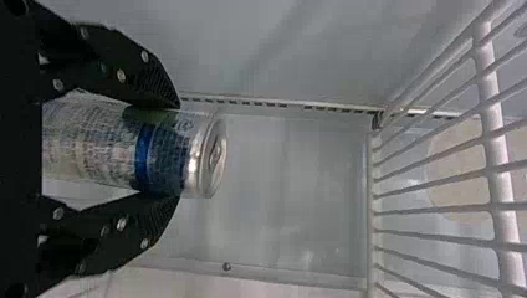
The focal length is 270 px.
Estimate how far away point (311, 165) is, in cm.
31.6
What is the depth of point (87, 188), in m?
0.278
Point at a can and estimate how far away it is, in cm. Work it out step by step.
Position in the image: (117, 145)
Endpoints: (126, 186), (137, 108)
Size in the image = √((137 − 126)² + (186 − 108)²) = 79 px
Actual size ≈ 4.8 cm
Depth = focal length × actual size / size in the image = 270 × 4.8 / 79 = 16.4 cm
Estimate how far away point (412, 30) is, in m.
0.175
